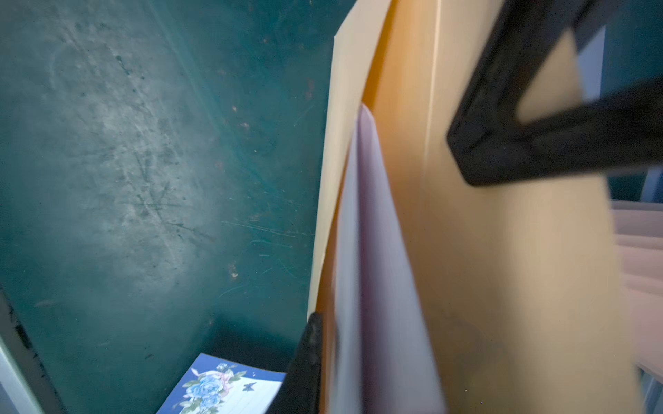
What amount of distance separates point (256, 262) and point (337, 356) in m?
0.123

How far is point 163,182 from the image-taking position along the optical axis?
0.154m

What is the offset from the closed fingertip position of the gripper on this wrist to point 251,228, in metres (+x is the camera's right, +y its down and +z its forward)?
(-0.063, -0.027, 0.085)

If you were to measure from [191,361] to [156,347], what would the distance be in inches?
1.11

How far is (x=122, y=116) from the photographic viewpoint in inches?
5.51

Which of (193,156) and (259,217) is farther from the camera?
(259,217)

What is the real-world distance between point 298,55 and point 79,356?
248mm

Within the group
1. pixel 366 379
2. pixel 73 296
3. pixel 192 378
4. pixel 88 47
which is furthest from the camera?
pixel 192 378

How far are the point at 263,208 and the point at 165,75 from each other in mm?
100

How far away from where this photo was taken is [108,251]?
0.153m

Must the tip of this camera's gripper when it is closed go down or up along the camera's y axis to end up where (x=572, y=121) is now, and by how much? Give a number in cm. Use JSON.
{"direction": "up", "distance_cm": 6.6}

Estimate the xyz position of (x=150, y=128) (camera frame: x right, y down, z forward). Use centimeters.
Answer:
(-11.4, -3.9, 14.6)

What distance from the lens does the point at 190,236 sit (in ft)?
0.549

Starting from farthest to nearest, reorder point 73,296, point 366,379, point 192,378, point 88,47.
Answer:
point 192,378 → point 73,296 → point 88,47 → point 366,379

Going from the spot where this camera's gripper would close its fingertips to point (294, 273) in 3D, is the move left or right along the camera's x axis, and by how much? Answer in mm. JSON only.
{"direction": "left", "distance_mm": 33}

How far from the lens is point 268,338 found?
20.6 centimetres

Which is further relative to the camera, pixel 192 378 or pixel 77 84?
pixel 192 378

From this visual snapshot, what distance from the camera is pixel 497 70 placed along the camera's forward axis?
0.065m

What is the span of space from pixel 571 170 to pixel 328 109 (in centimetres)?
14.7

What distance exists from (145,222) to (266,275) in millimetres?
92

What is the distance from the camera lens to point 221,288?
0.599ft

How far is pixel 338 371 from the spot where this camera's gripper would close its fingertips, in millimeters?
18

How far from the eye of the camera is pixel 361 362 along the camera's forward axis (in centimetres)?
7.2

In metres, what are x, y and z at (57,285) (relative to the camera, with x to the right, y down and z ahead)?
(-0.175, 0.054, 0.149)

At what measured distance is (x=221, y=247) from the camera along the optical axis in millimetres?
176

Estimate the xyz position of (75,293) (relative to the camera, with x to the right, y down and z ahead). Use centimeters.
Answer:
(-16.8, 6.0, 15.2)
